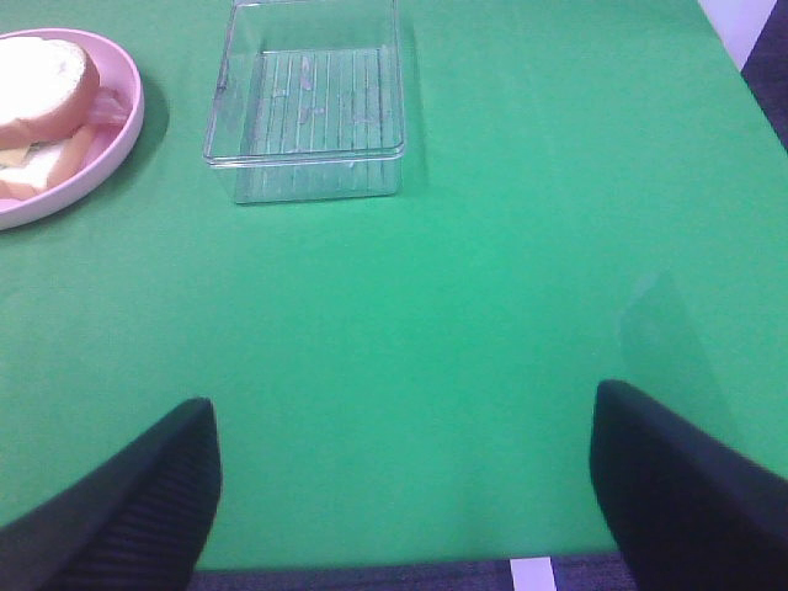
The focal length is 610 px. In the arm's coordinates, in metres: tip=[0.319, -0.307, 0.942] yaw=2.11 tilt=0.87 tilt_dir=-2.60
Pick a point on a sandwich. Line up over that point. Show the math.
Sandwich: at (37, 105)
Where the gripper would land: (385, 543)
Gap right in the picture ≈ -0.236 m
Gap up in the picture ≈ 0.277 m
Picture right, in the arm's axes = (cos(yaw), sin(yaw)) = (cos(2.11), sin(2.11)) = (-0.513, 0.858)
Picture up, in the arm's axes = (-sin(yaw), cos(yaw)) = (-0.858, -0.513)
Move = gap right × picture right + gap up × picture up = -0.236 × (-0.513, 0.858) + 0.277 × (-0.858, -0.513) = (-0.117, -0.345) m
Goal = tip + move = (0.319, -0.307) + (-0.117, -0.345) = (0.202, -0.652) m
Distance to move = √((-0.117)² + (-0.345)²) = 0.364 m
Lined up before the move (within 0.02 m)? 0.364 ≥ 0.02, so no
